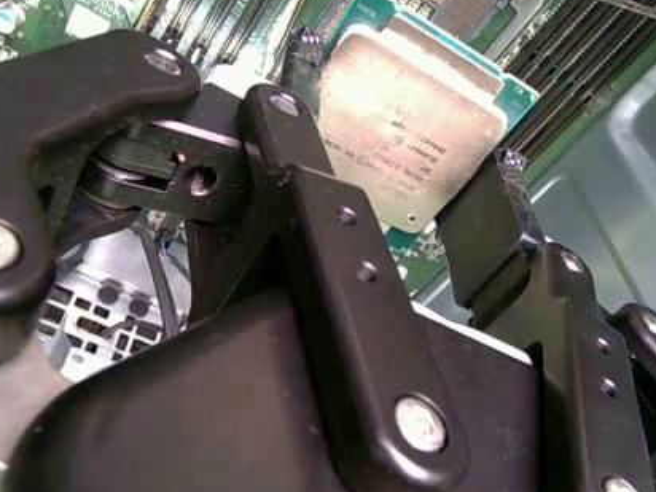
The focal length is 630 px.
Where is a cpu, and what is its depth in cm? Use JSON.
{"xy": [414, 131], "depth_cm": 14.4}
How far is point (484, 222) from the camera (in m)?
0.146
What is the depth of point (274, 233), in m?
0.093
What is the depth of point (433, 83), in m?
0.137
